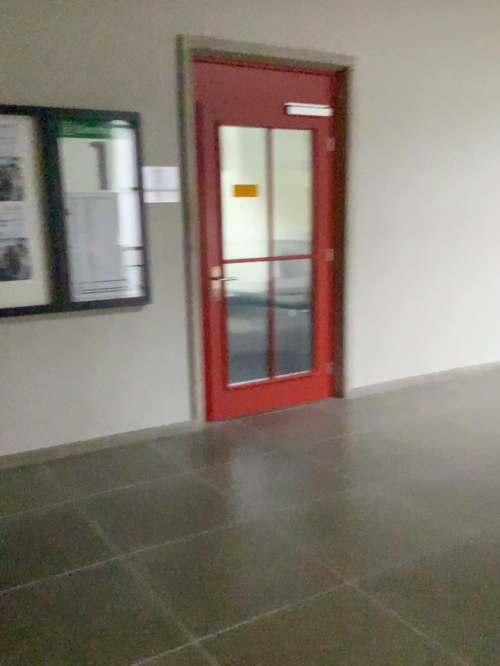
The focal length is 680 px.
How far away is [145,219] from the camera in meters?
4.15

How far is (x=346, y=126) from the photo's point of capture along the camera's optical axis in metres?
4.84

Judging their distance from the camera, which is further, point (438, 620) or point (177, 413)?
point (177, 413)

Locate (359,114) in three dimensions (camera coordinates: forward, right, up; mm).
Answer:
(4891, 781, 1568)

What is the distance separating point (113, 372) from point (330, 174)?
6.85 ft

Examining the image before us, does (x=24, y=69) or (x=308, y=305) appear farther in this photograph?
(x=308, y=305)

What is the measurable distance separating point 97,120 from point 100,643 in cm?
282

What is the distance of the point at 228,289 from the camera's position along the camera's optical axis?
16.1 feet

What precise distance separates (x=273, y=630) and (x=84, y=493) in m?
1.52

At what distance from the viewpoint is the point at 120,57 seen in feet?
12.9

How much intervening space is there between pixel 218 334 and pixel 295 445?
0.91m

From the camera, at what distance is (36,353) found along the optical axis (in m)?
3.95

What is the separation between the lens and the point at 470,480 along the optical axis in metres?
3.58

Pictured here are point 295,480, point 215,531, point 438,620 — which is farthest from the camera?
point 295,480

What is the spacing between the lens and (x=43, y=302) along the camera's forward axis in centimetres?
391

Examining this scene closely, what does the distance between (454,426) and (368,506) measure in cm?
141

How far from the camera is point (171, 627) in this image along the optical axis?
236cm

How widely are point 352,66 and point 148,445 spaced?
2.93 meters

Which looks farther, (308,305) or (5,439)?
(308,305)

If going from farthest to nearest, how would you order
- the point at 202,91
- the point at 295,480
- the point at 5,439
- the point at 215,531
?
the point at 202,91, the point at 5,439, the point at 295,480, the point at 215,531

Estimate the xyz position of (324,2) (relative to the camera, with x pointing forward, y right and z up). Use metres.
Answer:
(4.55, 0.49, 2.19)

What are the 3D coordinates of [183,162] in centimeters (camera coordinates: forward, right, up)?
(422, -41, 106)

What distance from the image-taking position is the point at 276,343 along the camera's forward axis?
4.95 m
